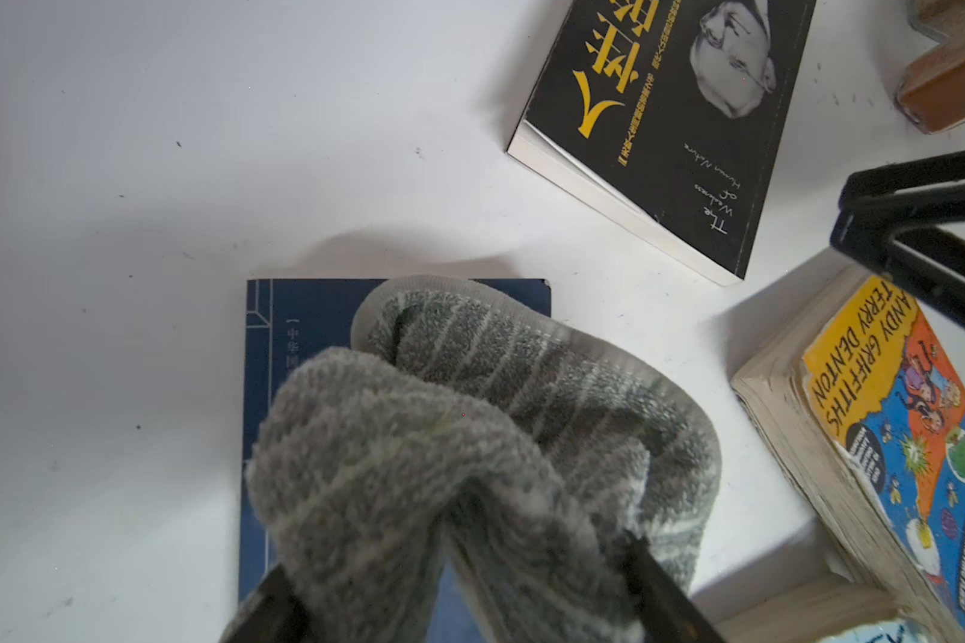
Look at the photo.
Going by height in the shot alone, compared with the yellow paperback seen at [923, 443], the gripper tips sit lower.
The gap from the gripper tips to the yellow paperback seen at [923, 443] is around 0.280m.
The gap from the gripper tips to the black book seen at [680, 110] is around 0.235m.
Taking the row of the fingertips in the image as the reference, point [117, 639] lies below it.
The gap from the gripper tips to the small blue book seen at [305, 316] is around 0.113m.
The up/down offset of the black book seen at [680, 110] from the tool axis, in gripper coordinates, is 0.085m up.
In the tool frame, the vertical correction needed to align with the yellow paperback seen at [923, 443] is 0.068m down.
